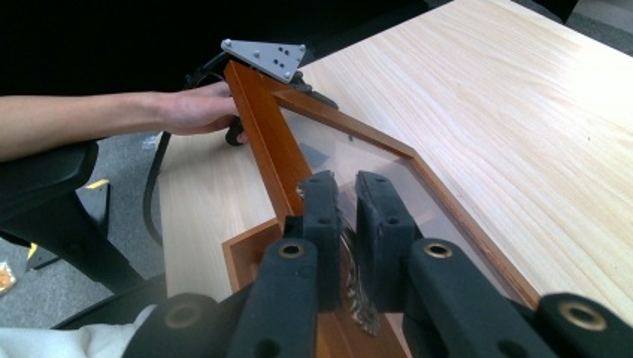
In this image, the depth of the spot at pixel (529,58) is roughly 42.7 cm.
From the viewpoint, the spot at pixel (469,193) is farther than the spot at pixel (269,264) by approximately 26.8 cm.
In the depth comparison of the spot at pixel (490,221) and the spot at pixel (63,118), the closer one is the spot at pixel (490,221).
